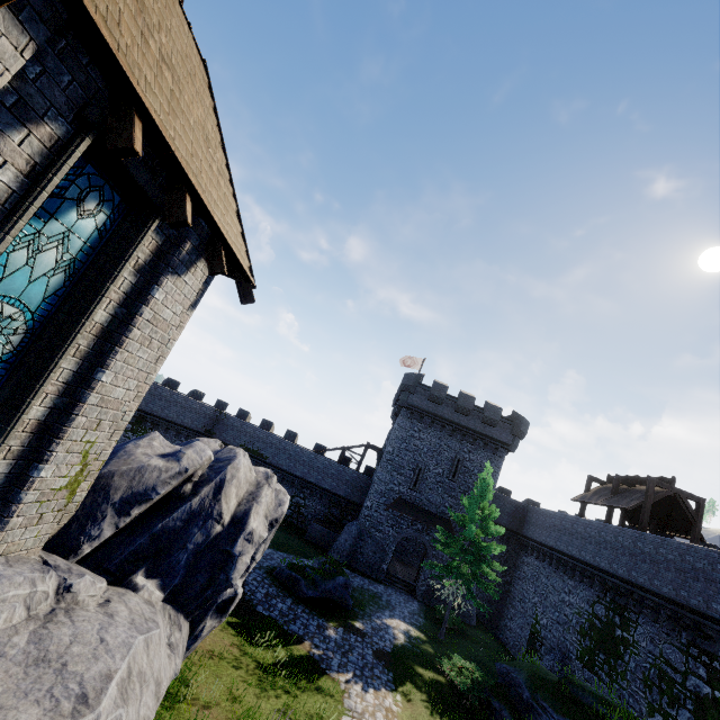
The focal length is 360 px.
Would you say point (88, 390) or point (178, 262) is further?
point (178, 262)

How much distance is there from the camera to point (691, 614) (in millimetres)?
15156

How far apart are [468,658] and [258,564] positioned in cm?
1348

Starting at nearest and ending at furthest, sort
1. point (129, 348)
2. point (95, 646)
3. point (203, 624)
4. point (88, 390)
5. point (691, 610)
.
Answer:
1. point (95, 646)
2. point (88, 390)
3. point (129, 348)
4. point (203, 624)
5. point (691, 610)

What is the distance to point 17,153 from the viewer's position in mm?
3562

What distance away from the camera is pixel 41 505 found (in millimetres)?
5230

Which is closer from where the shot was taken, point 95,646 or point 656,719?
point 95,646

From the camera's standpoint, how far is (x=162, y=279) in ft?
19.1

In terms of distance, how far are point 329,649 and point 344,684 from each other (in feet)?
6.37

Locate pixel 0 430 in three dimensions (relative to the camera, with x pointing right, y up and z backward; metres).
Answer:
(-4.44, -0.87, -4.45)

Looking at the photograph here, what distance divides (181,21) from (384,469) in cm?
3017

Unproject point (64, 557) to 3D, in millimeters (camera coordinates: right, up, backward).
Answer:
(-4855, -3246, -5918)

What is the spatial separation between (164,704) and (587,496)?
1062 inches

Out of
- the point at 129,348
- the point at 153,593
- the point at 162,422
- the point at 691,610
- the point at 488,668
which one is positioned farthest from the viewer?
the point at 162,422

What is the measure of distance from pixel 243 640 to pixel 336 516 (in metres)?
21.4

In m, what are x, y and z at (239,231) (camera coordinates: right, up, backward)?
(-2.58, 2.75, -7.67)

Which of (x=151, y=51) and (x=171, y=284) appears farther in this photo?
(x=171, y=284)

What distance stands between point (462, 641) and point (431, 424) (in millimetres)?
15436

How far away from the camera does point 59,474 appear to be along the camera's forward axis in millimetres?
5320

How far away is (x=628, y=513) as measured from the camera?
25719 millimetres

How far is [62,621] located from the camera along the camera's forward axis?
15.1 ft

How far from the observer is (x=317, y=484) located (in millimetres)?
34188

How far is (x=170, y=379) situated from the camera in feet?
122
